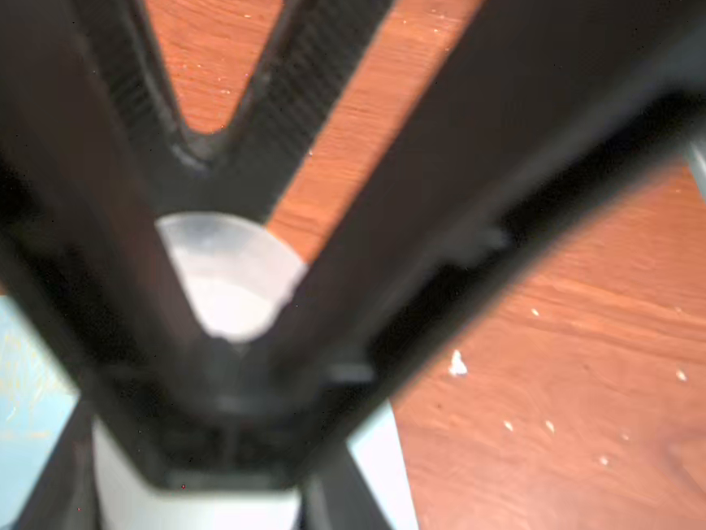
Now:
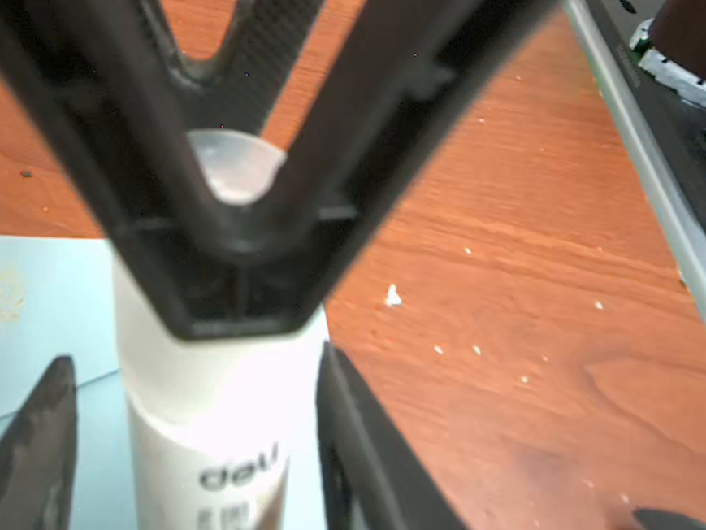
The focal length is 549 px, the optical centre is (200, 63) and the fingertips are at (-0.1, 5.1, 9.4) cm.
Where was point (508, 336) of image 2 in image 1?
[583, 410]
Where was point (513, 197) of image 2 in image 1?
[580, 250]
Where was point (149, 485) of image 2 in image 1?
out of view
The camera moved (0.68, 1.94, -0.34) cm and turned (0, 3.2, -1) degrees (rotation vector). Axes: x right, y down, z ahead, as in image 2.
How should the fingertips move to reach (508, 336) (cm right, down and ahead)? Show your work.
In image 1: (583, 410)
Lens distortion: small
With the camera's turn undone = (583, 410) rotated by (0, -3.2, 1) degrees = (533, 404)
Shift in y = 404 - 336 = 68 px
Pixels from centre = 404 - 63 = 341 px
Depth = (focal length * move down - pixels from centre * move ahead) / shift = (549 * 1.94 - 341 * (-0.34)) / 68 = (1065.06 - (-115.94)) / 68 = 1181 / 68 = 17.4 cm
Right of the camera ≈ 9.7 cm
Down from the camera ≈ 8.1 cm
From the fingertips = (right, down, depth) - fingertips = (9.7, 8.1, 17.4) - (-0.1, 5.1, 9.4) = (9.8, 3.0, 8.0) cm
Between the fingers? no
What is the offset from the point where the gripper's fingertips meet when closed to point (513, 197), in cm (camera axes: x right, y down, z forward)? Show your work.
In image 1: (580, 250)
Lens distortion: small
With the camera's turn undone = (580, 250) rotated by (0, -3.2, 1) degrees = (533, 249)
Shift in y = 249 - 197 = 52 px
Pixels from centre = 249 - 63 = 186 px
Depth = (focal length * move down - pixels from centre * move ahead) / shift = (549 * 1.94 - 186 * (-0.34)) / 52 = (1065.06 - (-63.24)) / 52 = 1128.3 / 52 = 21.7 cm
Right of the camera ≈ 12.4 cm
Down from the camera ≈ 4.9 cm
From the fingertips = (right, down, depth) - fingertips = (12.4, 4.9, 21.7) - (-0.1, 5.1, 9.4) = (12.5, -0.2, 12.3) cm
Between the fingers? no
